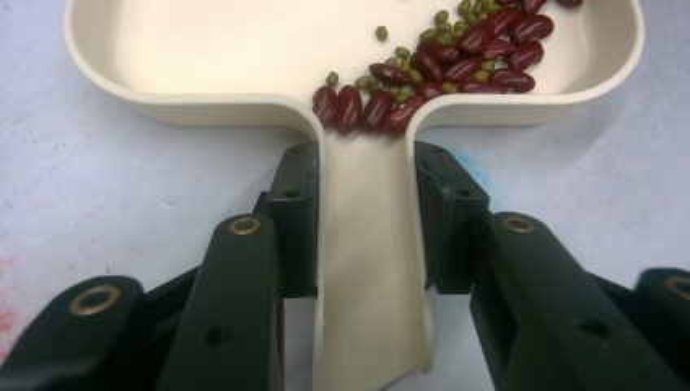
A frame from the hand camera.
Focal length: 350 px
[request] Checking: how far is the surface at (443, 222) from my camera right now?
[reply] 7 centimeters
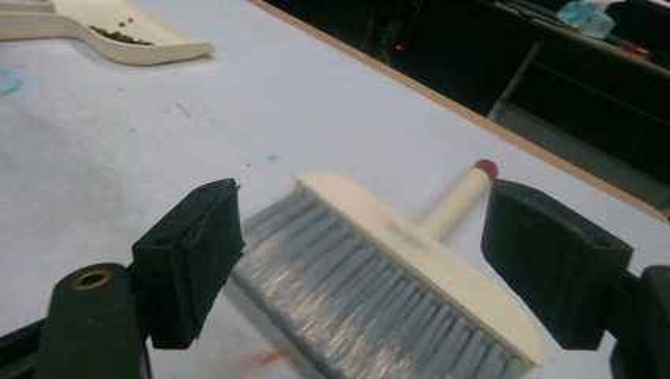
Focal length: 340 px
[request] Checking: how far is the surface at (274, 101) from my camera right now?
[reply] 33 centimeters
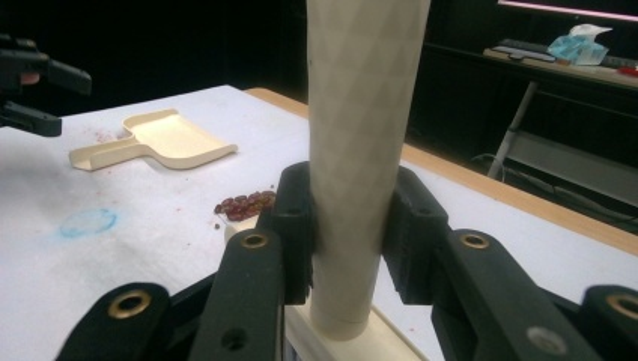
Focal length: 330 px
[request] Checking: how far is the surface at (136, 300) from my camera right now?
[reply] 6 centimeters
